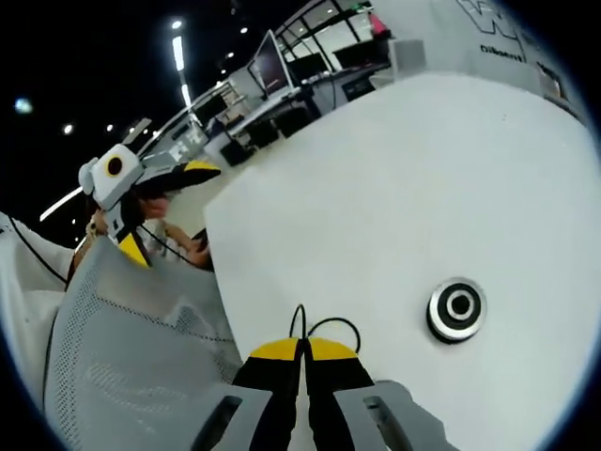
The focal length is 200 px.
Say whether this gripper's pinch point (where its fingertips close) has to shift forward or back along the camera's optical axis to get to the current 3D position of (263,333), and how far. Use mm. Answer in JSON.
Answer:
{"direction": "forward", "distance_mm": 40}

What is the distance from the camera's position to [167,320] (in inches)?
6.88

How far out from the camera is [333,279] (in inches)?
6.64

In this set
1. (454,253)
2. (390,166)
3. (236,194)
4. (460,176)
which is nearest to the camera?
(454,253)

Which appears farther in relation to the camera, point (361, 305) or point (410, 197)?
point (410, 197)

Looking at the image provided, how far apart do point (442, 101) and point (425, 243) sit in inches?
16.91

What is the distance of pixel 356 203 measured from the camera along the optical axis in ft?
0.709

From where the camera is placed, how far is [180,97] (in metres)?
3.141

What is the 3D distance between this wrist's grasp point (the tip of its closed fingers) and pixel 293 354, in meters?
0.045

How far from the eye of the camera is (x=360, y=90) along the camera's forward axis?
1.524m

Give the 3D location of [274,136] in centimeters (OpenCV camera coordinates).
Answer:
(-49.8, -180.4, 313.1)

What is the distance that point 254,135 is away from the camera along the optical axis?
3.090 meters

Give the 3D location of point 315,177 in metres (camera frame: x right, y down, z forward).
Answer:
(0.019, -0.096, 0.296)

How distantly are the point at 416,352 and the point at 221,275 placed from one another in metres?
0.241

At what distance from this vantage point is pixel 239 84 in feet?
11.972

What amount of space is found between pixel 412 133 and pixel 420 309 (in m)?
0.282

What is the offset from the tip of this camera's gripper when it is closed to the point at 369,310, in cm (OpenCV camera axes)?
(4.6, -0.9, 1.1)

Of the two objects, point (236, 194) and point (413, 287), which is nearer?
point (413, 287)

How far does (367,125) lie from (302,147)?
15.0cm

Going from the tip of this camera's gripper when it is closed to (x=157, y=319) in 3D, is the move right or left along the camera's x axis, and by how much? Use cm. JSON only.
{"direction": "left", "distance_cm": 16.8}

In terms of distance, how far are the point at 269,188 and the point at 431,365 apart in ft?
1.117

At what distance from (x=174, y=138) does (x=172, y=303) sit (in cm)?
563.0

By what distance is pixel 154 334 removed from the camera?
15.0 cm

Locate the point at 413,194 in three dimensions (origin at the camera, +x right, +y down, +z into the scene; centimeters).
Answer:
(11.7, -4.8, 18.4)

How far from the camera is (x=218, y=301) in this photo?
0.823 ft

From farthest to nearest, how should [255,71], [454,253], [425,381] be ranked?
[255,71], [454,253], [425,381]

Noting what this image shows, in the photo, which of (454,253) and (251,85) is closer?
(454,253)
